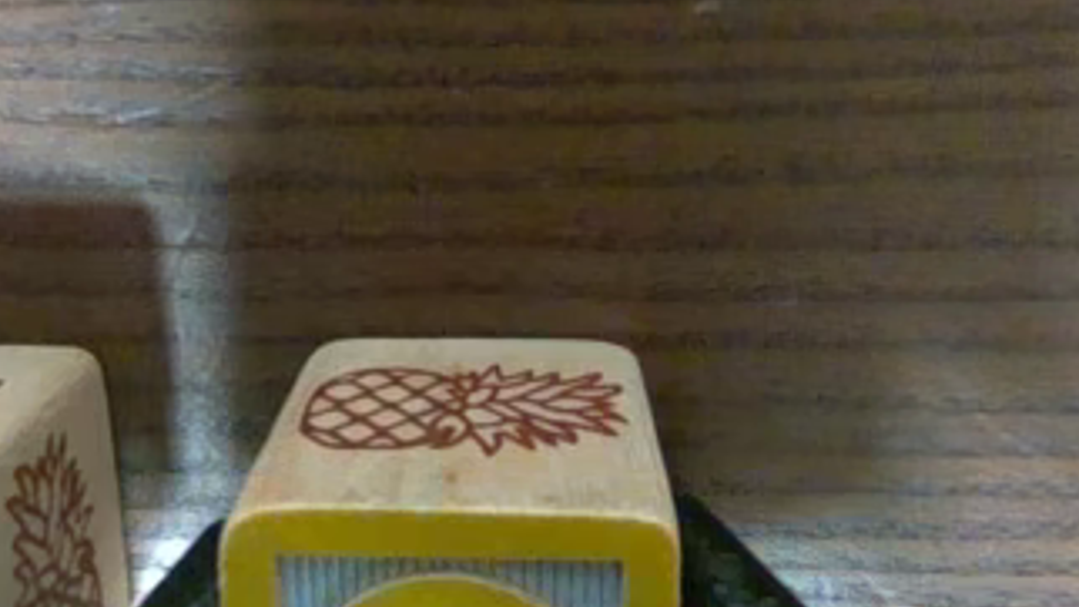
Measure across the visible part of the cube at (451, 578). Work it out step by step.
Real span: about 3.1 cm
Edges: (222, 578), (678, 578)
Span in pixels = 678 - 222 = 456 px
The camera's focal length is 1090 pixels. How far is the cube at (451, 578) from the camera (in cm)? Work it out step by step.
Depth = focal length * real span / span in pixels = 1090 * 3.1 / 456 = 7.4 cm
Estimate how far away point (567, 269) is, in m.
0.094
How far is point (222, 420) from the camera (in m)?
0.101
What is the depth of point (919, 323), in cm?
9.3
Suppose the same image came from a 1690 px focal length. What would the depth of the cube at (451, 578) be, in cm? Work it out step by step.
Depth = focal length * real span / span in pixels = 1690 * 3.1 / 456 = 11.5 cm
